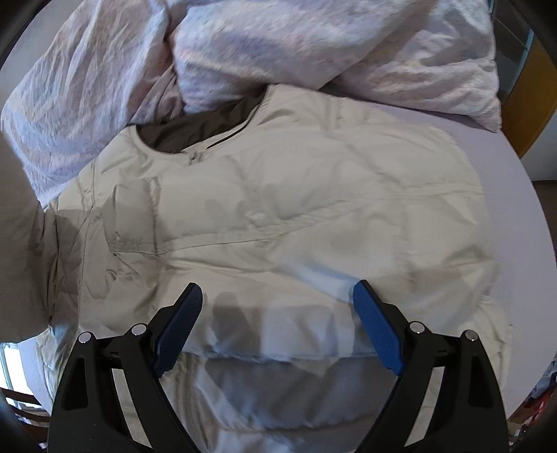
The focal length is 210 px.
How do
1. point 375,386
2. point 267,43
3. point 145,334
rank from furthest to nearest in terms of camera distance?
1. point 267,43
2. point 375,386
3. point 145,334

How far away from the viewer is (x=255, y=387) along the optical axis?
9.2 centimetres

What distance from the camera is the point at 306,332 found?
0.328ft

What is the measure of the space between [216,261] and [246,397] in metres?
0.086

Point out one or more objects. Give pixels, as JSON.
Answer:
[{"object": "pale beige puffer jacket", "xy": [279, 209]}]

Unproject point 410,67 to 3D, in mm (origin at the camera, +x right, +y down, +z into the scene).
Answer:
(155, -186, 162)

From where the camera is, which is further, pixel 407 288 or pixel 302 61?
pixel 302 61

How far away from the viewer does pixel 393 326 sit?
0.221 feet

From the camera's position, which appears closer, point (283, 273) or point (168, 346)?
point (168, 346)

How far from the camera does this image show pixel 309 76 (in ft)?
0.617

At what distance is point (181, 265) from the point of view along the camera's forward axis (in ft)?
0.443

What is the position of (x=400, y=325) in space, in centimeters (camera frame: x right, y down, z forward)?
(4.8, 3.9, 6.8)

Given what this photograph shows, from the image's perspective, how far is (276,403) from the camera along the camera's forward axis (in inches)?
3.34

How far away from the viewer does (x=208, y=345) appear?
10.3cm

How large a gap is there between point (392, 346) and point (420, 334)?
0.46 inches

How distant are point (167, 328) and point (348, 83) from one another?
271mm

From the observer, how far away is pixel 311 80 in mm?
193

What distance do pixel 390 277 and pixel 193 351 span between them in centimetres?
11.9
